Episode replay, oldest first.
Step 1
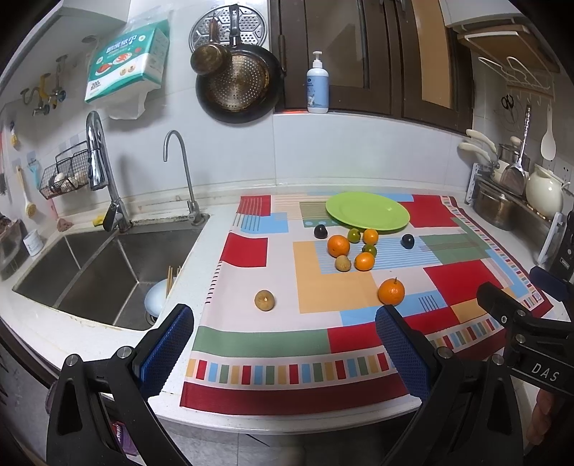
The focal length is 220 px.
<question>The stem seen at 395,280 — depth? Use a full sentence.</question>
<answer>Seen from the camera, the stem seen at 395,280 lies at a depth of 279 millimetres.</answer>
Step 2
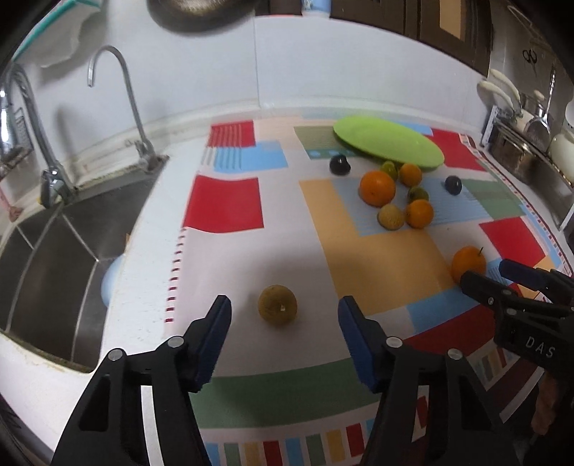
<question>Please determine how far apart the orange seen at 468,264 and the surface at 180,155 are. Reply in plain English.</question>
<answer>Straight-line distance, the orange seen at 468,264 to the surface at 180,155: 445 millimetres.</answer>
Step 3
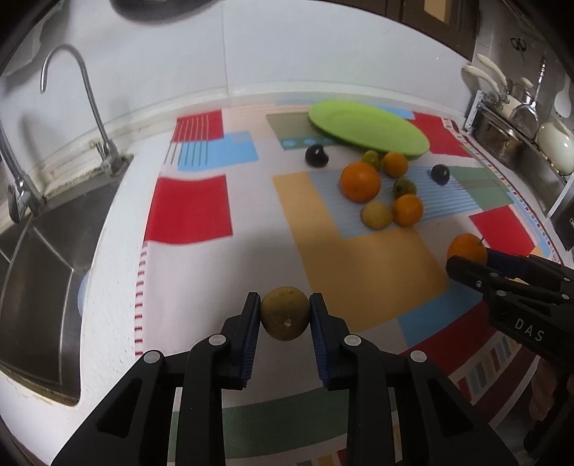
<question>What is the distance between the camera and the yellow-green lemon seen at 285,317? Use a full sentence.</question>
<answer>The camera's distance to the yellow-green lemon seen at 285,317 comes out to 95 millimetres.</answer>
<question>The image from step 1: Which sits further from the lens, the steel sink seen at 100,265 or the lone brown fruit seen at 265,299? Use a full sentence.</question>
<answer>For the lone brown fruit seen at 265,299 versus the steel sink seen at 100,265, the deeper object is the steel sink.</answer>
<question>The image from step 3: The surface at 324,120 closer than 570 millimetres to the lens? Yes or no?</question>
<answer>Yes</answer>
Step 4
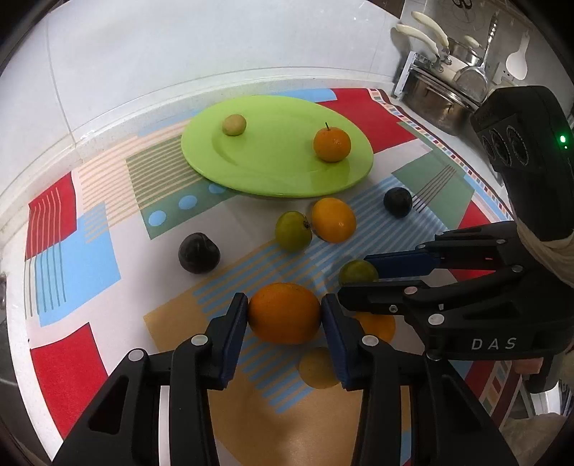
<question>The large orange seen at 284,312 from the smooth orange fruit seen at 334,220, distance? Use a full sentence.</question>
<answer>A string stretched from the large orange seen at 284,312 to the smooth orange fruit seen at 334,220 would measure 81 millimetres.</answer>
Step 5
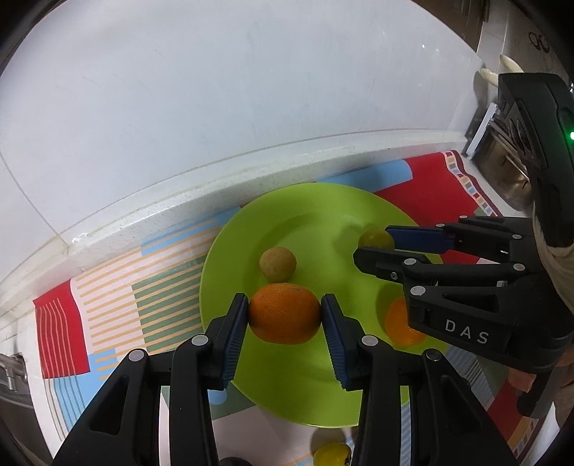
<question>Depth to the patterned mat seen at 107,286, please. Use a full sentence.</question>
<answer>In this image, the depth of the patterned mat seen at 107,286 is roughly 158 millimetres.</answer>
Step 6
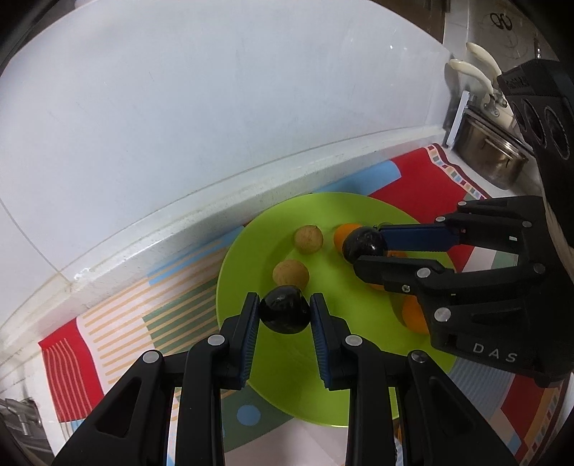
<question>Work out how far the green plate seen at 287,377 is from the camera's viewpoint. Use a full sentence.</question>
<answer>The green plate seen at 287,377 appears at a camera distance of 128 millimetres.</answer>
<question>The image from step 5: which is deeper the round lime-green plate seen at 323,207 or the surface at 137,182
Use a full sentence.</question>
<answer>Between the round lime-green plate seen at 323,207 and the surface at 137,182, the object deeper in the scene is the round lime-green plate seen at 323,207.</answer>
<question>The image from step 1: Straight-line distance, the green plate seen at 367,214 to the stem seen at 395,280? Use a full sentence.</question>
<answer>The 3D distance between the green plate seen at 367,214 and the stem seen at 395,280 comes to 281 millimetres.</answer>
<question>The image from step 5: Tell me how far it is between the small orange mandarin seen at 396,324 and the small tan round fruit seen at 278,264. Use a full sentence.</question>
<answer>The vector from the small orange mandarin seen at 396,324 to the small tan round fruit seen at 278,264 has a length of 99 millimetres.</answer>
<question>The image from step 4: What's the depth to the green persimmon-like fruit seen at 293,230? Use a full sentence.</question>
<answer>The camera depth at the green persimmon-like fruit seen at 293,230 is 150 millimetres.</answer>
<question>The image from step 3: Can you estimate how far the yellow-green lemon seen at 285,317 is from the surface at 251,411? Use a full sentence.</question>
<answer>From the surface at 251,411 to the yellow-green lemon seen at 285,317 it is 75 millimetres.</answer>
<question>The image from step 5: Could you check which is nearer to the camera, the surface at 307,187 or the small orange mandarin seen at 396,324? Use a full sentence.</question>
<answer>Looking at the surface at 307,187 and the small orange mandarin seen at 396,324, what sits nearer the lens is the small orange mandarin seen at 396,324.</answer>
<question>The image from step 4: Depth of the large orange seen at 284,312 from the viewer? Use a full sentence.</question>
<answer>The camera is separated from the large orange seen at 284,312 by 103 millimetres.</answer>
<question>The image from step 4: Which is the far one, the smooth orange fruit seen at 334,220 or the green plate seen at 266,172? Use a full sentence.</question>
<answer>Between the green plate seen at 266,172 and the smooth orange fruit seen at 334,220, the one that lies farther from the camera is the green plate.</answer>
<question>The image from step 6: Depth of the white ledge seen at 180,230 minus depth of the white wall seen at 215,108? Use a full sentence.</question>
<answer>The additional distance from the camera to the white ledge seen at 180,230, beyond the white wall seen at 215,108, is 40 millimetres.</answer>
